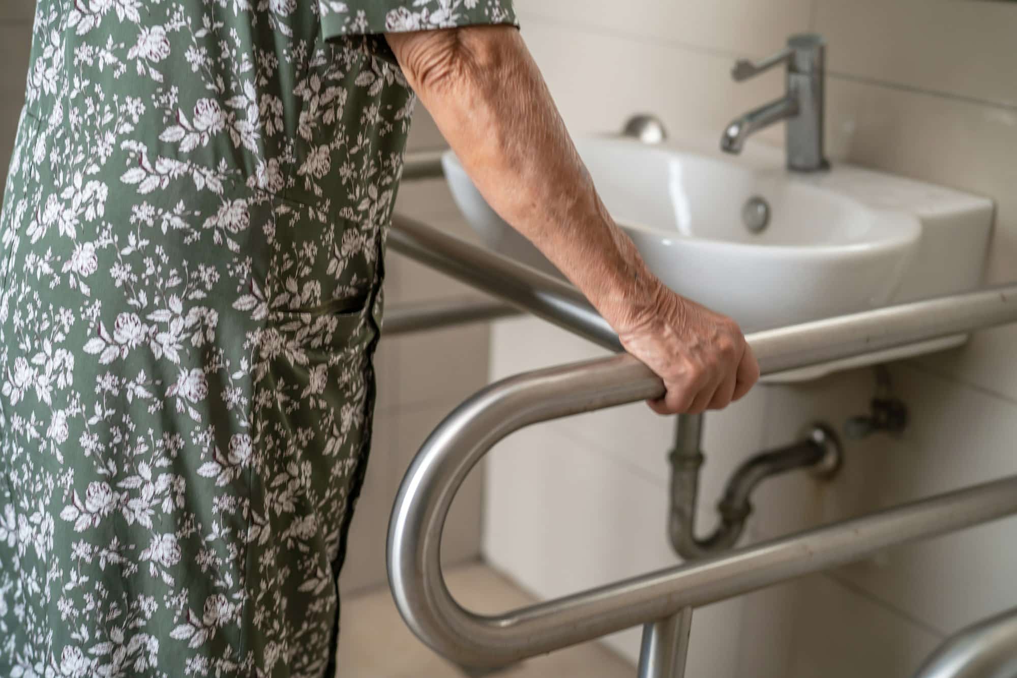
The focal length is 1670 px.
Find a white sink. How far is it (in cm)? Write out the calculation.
Pixel: (797, 243)
Opposite edges: (451, 190), (984, 256)
Span in pixels = √((984 − 451)² + (256 − 190)²) = 537 px
Physical span ≈ 55.1 cm
Distance from the camera = focal length × physical span ÷ span in pixels = 1670 × 55.1 ÷ 537 = 171.4 cm
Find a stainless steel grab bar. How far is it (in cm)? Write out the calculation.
Pixel: (501, 279)
Opposite edges: (391, 226), (617, 338)
Span in pixels = √((617 − 391)² + (338 − 226)²) = 252 px
Physical span ≈ 21.6 cm
Distance from the camera = focal length × physical span ÷ span in pixels = 1670 × 21.6 ÷ 252 = 143.1 cm
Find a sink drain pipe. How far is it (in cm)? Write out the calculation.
Pixel: (737, 485)
Opposite edges: (670, 514), (835, 435)
Span in pixels = √((835 − 670)² + (514 − 435)²) = 183 px
Physical span ≈ 21.5 cm
Distance from the camera = focal length × physical span ÷ span in pixels = 1670 × 21.5 ÷ 183 = 196.2 cm
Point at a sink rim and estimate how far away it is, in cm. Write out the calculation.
Pixel: (880, 244)
Opposite edges: (445, 151), (913, 244)
Span in pixels = √((913 − 445)² + (244 − 151)²) = 477 px
Physical span ≈ 44.5 cm
Distance from the camera = focal length × physical span ÷ span in pixels = 1670 × 44.5 ÷ 477 = 155.8 cm
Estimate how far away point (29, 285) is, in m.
1.35
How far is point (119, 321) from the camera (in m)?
1.32
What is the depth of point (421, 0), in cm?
122.7
